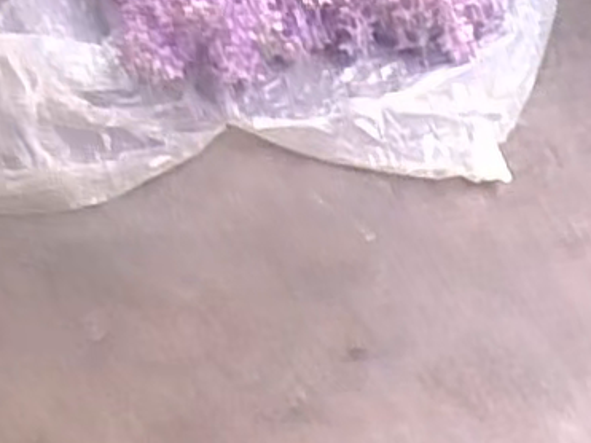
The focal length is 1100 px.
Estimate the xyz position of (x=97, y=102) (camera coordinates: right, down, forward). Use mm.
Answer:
(-264, -159, 1477)

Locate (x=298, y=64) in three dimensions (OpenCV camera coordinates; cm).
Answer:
(0.4, -22.8, 159.1)

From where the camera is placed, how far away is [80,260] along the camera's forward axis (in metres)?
1.335

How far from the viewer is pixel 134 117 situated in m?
1.482

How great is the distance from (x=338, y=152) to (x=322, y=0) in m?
0.250

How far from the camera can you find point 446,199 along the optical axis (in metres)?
1.467

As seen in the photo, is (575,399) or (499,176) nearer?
(575,399)

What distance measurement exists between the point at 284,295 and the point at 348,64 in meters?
0.428

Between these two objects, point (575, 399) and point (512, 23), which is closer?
point (575, 399)

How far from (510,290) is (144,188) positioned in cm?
48.2

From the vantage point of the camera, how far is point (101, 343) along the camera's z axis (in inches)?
50.33

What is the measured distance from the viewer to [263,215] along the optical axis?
1418 mm

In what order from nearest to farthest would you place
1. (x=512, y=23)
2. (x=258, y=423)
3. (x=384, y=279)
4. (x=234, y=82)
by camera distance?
(x=258, y=423), (x=384, y=279), (x=234, y=82), (x=512, y=23)

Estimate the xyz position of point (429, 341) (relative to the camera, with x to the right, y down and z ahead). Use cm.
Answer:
(15.8, 14.2, 130.6)

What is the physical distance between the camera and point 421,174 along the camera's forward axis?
148.3 centimetres

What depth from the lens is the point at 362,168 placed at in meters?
1.476

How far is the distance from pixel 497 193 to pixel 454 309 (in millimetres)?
212

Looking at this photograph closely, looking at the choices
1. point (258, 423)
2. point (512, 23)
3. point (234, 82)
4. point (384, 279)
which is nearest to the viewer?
point (258, 423)

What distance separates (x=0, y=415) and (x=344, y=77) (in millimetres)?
687

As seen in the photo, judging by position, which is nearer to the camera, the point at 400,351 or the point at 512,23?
the point at 400,351

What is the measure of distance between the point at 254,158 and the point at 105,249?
0.795ft

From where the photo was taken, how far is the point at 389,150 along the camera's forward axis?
148.3 centimetres

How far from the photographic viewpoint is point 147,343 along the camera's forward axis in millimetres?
1272
